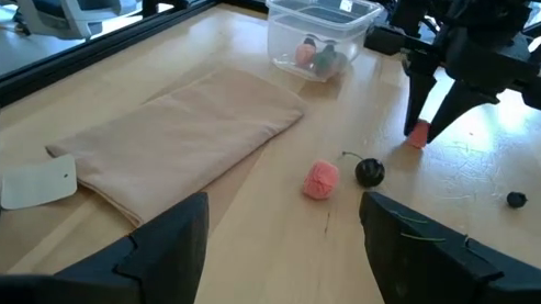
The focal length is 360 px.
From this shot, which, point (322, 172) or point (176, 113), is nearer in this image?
point (322, 172)

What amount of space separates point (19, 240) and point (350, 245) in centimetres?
22.0

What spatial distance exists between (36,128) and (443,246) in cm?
33.6

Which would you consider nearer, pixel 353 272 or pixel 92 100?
pixel 353 272

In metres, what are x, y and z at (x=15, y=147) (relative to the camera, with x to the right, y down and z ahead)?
(-0.208, -0.004, 0.278)

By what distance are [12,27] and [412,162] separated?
116.84 inches

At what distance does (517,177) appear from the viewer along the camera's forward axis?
379 millimetres

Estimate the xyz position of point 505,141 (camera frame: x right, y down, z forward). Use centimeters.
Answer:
(28.5, -1.3, 44.1)

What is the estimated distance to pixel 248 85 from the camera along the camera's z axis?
16.00 inches

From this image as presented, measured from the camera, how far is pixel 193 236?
85mm

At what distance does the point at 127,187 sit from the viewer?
0.25 meters

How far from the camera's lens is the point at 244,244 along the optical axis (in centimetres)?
24.3

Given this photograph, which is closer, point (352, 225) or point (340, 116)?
point (352, 225)

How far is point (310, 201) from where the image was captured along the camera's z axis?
0.956ft

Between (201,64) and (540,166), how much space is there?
0.42 m

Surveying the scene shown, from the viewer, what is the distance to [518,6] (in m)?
0.30

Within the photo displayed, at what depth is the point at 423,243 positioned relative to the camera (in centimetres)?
7.4

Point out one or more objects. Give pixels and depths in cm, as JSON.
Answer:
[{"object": "dark cherry", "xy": [370, 171], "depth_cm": 31.3}]
